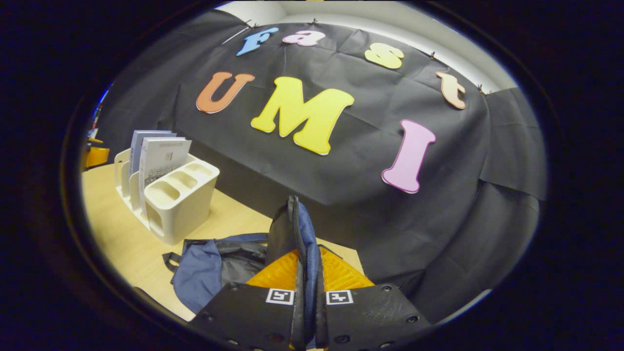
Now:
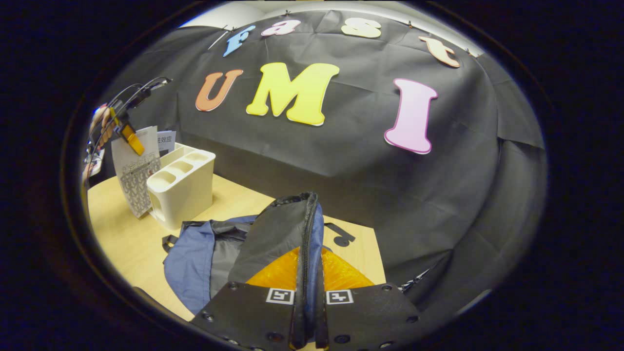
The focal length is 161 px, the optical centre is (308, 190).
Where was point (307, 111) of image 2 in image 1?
[314, 139]
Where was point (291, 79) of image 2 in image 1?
[305, 100]
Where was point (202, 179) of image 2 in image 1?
[203, 195]
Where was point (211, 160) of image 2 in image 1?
[215, 176]
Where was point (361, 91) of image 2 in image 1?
[369, 127]
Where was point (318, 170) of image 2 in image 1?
[315, 196]
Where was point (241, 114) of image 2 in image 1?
[245, 126]
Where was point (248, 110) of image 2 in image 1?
[254, 123]
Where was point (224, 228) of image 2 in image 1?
[229, 248]
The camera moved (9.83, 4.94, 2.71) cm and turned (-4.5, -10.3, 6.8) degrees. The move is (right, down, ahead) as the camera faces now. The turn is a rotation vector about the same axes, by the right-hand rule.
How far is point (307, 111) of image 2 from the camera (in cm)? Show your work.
In image 1: (314, 139)
Lens distortion: too large to triangulate
Depth: about 50.3 cm
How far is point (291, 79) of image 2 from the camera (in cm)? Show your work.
In image 1: (305, 100)
Lens distortion: too large to triangulate
Depth: about 48.3 cm
